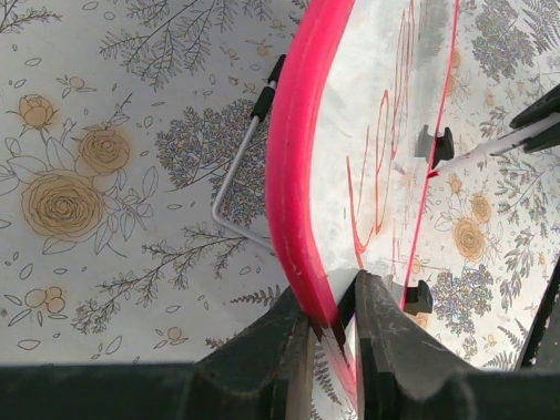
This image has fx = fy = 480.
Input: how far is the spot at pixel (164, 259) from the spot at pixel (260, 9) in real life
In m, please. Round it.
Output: That's roughly 0.22 meters.
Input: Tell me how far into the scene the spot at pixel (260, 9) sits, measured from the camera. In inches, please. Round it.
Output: That's 15 inches.
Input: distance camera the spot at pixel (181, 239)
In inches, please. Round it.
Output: Estimated at 12 inches.
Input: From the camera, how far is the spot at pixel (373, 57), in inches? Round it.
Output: Its depth is about 5 inches.
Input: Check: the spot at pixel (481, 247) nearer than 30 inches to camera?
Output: yep
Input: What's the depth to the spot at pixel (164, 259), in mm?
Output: I'd say 293 millimeters.
